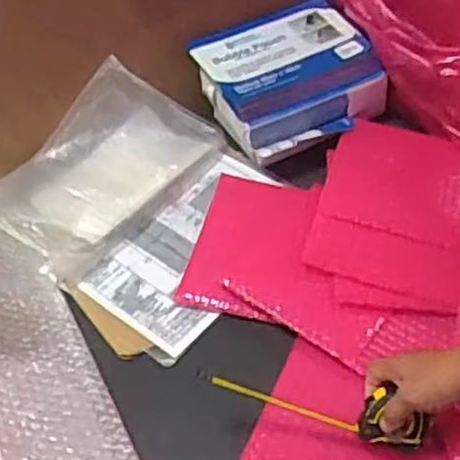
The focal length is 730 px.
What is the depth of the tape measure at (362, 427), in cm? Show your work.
Edge pixels: (210, 378), (430, 423)
Actual span ≈ 20.8 cm
Apparent span = √((430 − 210)² + (423 − 378)²) = 225 px
Depth = focal length × actual span ÷ apparent span = 730 × 20.8 ÷ 225 = 67.5 cm
